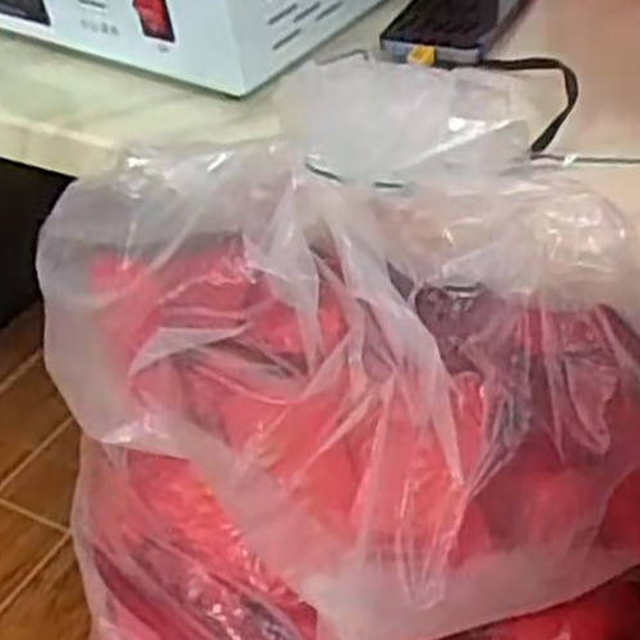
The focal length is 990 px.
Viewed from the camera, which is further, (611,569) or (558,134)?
(558,134)

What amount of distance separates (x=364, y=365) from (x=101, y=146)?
0.283 meters

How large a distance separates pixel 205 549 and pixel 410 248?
7.36 inches

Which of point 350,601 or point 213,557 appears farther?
point 213,557

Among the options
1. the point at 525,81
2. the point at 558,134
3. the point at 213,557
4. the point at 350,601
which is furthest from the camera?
the point at 525,81

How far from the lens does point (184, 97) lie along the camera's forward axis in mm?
642

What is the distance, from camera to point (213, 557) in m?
0.495

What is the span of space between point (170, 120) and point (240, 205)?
20.5 centimetres

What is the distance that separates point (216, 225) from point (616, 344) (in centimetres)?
18.2

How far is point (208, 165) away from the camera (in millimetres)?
437

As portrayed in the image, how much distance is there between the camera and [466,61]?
0.625m

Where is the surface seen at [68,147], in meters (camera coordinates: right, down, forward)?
(-0.153, -0.105, 0.635)

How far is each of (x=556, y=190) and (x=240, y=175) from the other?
13.6 centimetres

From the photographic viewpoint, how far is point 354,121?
416mm

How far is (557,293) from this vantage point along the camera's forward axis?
16.42 inches

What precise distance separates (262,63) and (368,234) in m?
0.214

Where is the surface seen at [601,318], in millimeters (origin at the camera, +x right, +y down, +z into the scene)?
(120, -1, 416)

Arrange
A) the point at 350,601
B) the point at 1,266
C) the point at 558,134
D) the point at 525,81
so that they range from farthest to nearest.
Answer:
the point at 1,266 > the point at 525,81 > the point at 558,134 > the point at 350,601

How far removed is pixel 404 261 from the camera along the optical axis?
17.18 inches

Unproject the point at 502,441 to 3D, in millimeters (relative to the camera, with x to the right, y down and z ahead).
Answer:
(69, 46, 368)

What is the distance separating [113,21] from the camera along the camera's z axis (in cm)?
64.2

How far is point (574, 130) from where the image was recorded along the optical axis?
0.546 metres
